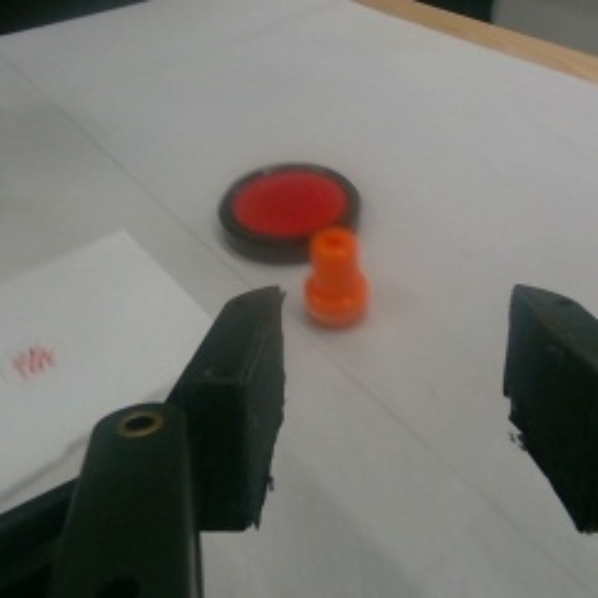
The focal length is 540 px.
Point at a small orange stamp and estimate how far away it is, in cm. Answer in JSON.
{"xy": [337, 277], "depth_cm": 20.9}
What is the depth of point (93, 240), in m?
0.27
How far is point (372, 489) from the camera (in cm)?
17.3
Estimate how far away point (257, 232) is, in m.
0.25
